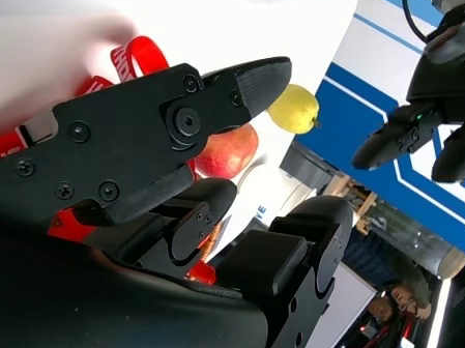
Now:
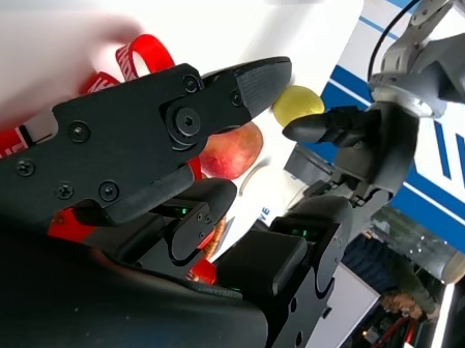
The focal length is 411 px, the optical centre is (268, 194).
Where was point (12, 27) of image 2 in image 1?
[9, 32]
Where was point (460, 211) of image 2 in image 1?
[455, 207]
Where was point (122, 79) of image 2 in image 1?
[118, 81]
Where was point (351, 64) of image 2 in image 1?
[347, 62]
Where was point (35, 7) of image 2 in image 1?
[32, 12]
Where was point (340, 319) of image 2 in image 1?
[337, 314]
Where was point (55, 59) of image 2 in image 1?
[51, 62]
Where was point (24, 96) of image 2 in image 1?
[21, 99]
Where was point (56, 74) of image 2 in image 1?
[52, 76]
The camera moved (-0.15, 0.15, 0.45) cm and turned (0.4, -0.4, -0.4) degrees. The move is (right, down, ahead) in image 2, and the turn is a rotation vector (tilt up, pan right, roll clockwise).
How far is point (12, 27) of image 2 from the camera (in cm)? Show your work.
Same point in image 1: (9, 32)
Lens distortion: small
Without the rotation = (9, 32) rotated by (-0.4, 0.4, 0.4) degrees = (15, 34)
Parallax in y = 34 - 27 = 7 px, too small to triangulate
Depth by eye ≈ 17.9 cm
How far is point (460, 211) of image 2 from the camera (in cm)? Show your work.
Same point in image 1: (455, 207)
Lens distortion: small
Without the rotation = (455, 207) rotated by (-0.4, 0.4, 0.4) degrees = (458, 211)
Parallax in x = 458 - 460 = -2 px, too small to triangulate
Depth by eye ≈ 115.1 cm
